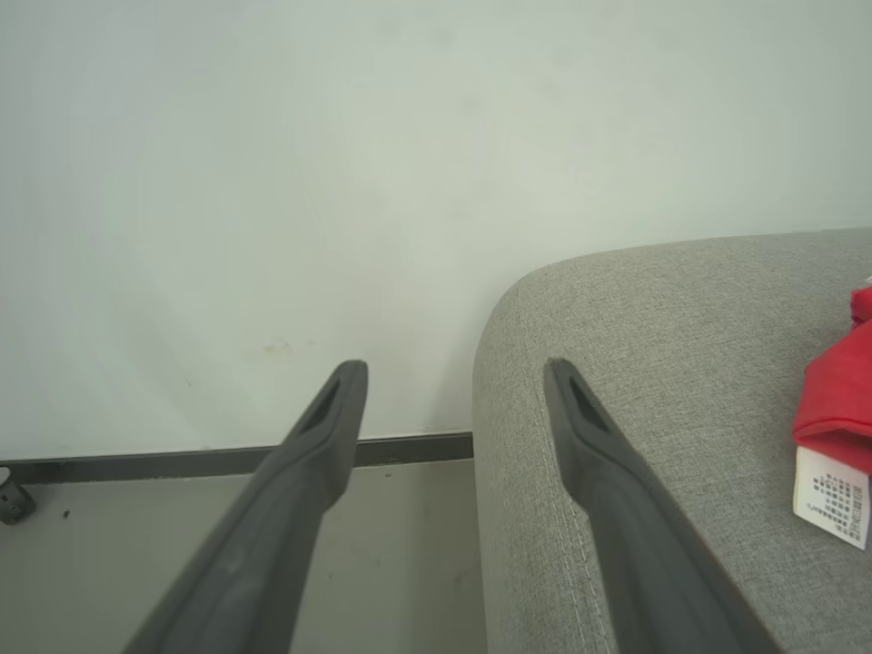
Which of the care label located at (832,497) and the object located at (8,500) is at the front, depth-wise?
The care label.
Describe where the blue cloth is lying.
The cloth is red, not blue, and it lies on the grey upholstered surface at the right edge.
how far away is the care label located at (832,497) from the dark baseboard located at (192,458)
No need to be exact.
Roughly 733 millimetres.
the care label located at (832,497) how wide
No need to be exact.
Roughly 27 millimetres.
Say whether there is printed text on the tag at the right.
Yes, there is.
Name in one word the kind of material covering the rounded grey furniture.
Fabric
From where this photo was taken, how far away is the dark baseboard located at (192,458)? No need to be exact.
Roughly 640 millimetres.
